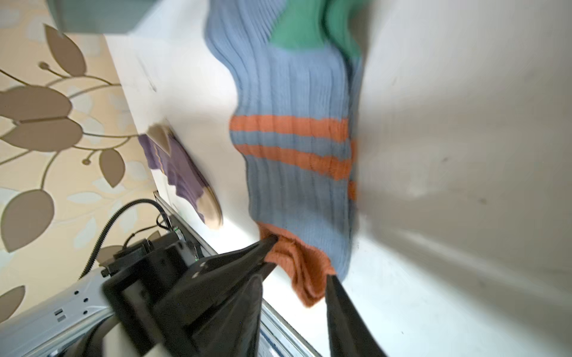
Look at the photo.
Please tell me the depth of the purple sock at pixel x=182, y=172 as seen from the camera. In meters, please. It's roughly 0.31 m from the lens.
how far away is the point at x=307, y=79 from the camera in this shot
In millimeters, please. It's roughly 92 mm from the lens.
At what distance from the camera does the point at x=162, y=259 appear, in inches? Depth: 6 in.
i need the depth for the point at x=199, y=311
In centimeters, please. 13 cm.
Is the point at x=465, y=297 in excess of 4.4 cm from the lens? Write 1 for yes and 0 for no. 1
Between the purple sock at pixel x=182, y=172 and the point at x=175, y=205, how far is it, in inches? It comes to 9 in.
